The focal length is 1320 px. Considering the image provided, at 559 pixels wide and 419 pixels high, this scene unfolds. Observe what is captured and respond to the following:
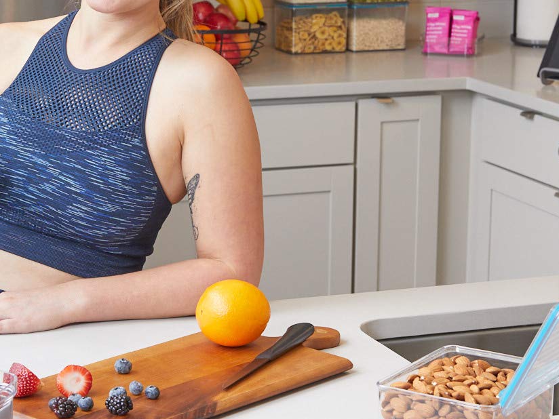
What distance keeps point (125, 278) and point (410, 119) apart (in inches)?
78.2

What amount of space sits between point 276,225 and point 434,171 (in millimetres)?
475

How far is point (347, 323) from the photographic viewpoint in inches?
64.8

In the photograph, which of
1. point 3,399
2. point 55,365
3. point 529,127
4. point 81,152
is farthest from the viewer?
point 529,127

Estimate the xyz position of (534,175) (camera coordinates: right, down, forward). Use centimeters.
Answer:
(65, -9, 338)

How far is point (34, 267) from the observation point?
5.89 ft

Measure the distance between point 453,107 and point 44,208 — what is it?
1985 mm

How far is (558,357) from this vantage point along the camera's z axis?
1.23m

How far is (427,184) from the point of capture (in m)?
3.63

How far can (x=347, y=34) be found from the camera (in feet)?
12.9

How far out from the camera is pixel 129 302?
5.32 feet

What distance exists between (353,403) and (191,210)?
0.43m

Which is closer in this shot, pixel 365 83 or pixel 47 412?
pixel 47 412

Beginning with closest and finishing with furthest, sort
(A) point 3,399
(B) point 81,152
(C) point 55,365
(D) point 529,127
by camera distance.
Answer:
(A) point 3,399 → (C) point 55,365 → (B) point 81,152 → (D) point 529,127

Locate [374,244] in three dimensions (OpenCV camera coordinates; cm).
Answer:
(26, 10, 363)

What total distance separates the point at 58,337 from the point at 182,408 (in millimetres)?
284

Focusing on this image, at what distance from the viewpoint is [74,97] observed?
1.80m

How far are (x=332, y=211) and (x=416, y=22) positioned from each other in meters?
0.94

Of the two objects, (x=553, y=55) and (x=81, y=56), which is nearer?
(x=81, y=56)

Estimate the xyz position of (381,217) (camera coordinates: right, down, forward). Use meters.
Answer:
(0.28, 0.02, 3.61)

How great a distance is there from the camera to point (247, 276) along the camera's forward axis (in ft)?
5.70

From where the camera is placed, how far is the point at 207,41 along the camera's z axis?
3.48m

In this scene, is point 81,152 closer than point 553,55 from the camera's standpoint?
Yes
